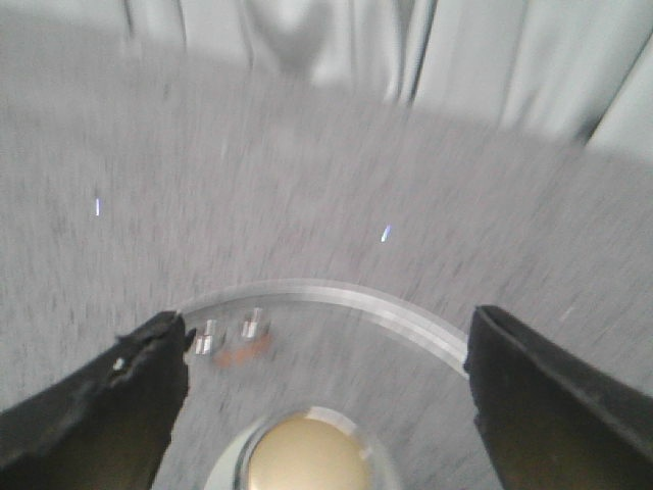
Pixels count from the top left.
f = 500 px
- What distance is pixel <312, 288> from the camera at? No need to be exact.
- 283 mm
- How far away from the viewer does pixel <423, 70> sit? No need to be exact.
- 438 mm
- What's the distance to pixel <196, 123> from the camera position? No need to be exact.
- 401 mm
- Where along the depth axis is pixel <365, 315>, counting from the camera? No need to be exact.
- 273 mm
